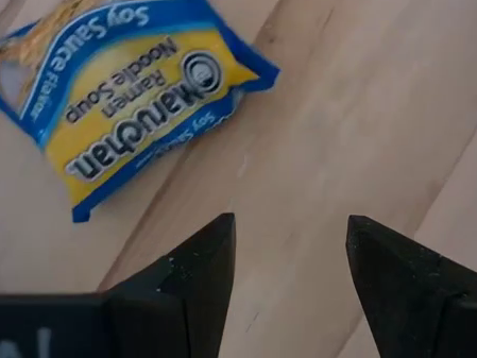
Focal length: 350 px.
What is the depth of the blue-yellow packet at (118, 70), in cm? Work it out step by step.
Real size ≈ 12.1 cm
Endpoints: (29, 135), (208, 5)
Size in the image = sqrt((208 - 29)^2 + (135 - 5)^2) = 221 px
Depth = focal length * real size / size in the image = 350 * 12.1 / 221 = 19.2 cm
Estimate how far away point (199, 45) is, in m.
0.178
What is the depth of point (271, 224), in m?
0.200
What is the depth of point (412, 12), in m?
0.201
